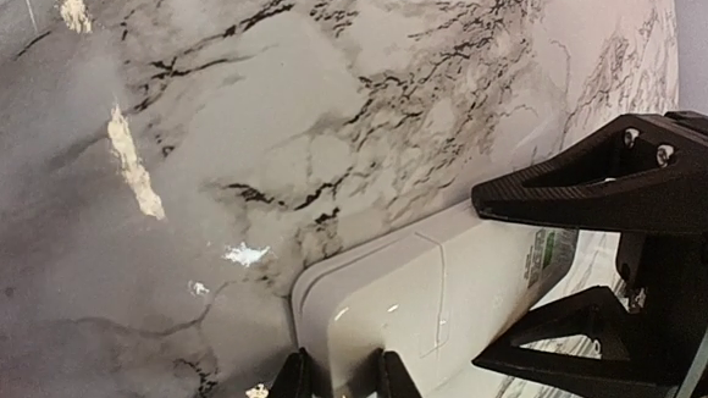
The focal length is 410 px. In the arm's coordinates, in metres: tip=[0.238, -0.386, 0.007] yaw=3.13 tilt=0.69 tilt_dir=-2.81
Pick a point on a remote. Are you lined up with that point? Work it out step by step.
Remote: at (430, 282)
Spot straight below the gripper: (344, 370)
Error right in the image ≈ 0.024 m
Error up in the image ≈ 0.019 m
Image right, in the arm's axes = (cos(yaw), sin(yaw)) = (cos(3.13), sin(3.13)) = (-1.000, 0.012)
Image up, in the arm's axes = (-sin(yaw), cos(yaw)) = (-0.012, -1.000)
Move = error right * image right + error up * image up = 0.024 * (-1.000, 0.012) + 0.019 * (-0.012, -1.000) = (-0.024, -0.019) m
New position = tip + move = (0.238, -0.386) + (-0.024, -0.019) = (0.214, -0.405) m
Distance to move = sqrt((-0.024)^2 + (-0.019)^2) = 0.031 m
Lined up (within 0.02 m)? 0.031 >= 0.02, so no
